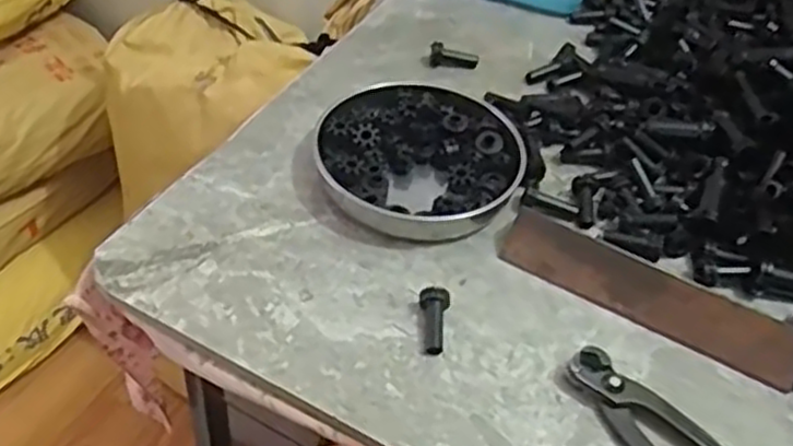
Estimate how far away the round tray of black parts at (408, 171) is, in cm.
54.0
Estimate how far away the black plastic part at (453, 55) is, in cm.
63.7
